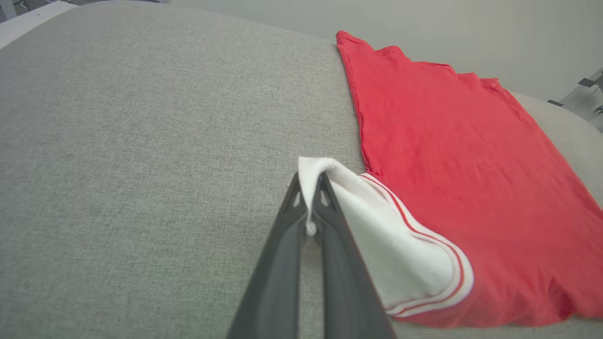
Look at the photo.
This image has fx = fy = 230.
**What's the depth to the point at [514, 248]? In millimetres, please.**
The camera is 202 millimetres from the point at [514, 248].

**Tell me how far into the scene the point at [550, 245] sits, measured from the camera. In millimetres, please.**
213 millimetres or so.

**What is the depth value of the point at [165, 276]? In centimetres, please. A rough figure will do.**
It's about 14 centimetres away.

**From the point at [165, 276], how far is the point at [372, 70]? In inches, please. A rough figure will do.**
About 13 inches.

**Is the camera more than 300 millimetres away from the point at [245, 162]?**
No

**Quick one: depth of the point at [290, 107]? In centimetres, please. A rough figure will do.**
Approximately 24 centimetres.

